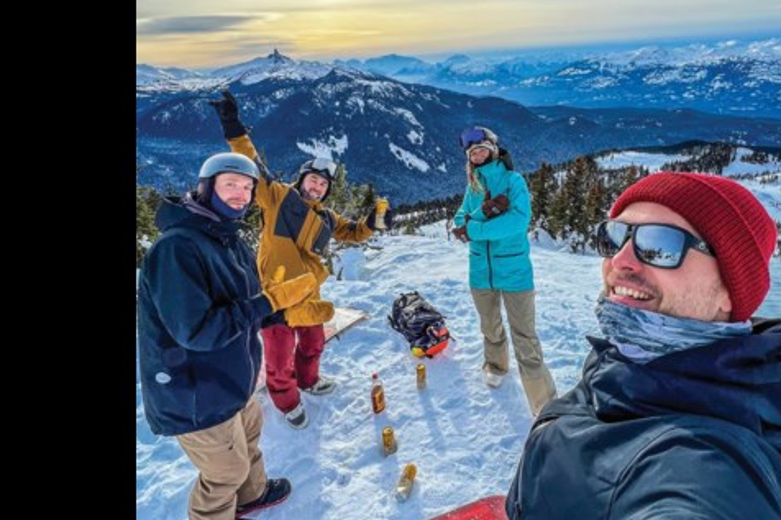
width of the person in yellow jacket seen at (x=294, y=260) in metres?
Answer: 0.75 meters
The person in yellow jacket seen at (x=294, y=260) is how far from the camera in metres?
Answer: 3.41 meters
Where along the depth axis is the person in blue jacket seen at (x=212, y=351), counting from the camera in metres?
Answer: 2.49 meters
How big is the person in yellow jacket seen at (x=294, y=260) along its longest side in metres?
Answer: 1.90 meters
